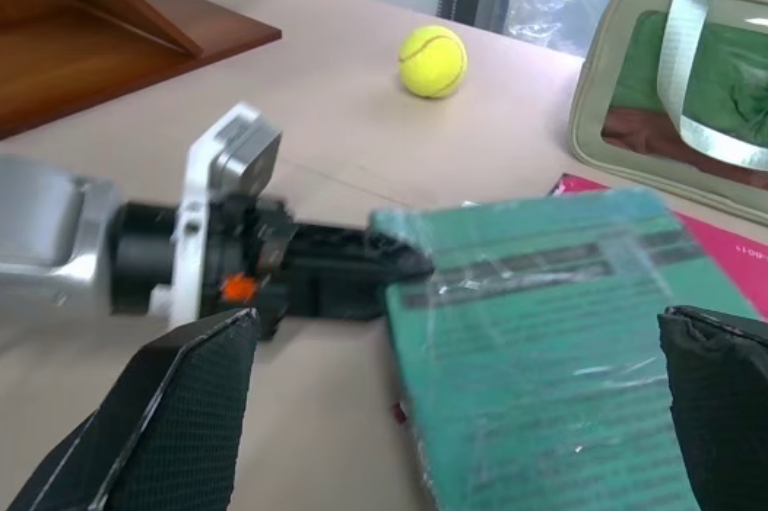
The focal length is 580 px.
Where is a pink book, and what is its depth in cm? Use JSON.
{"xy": [757, 266], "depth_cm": 35.7}
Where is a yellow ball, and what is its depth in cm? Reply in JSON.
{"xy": [432, 54], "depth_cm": 48.6}
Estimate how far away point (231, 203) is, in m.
0.244
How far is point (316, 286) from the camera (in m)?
0.264
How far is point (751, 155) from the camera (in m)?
0.413
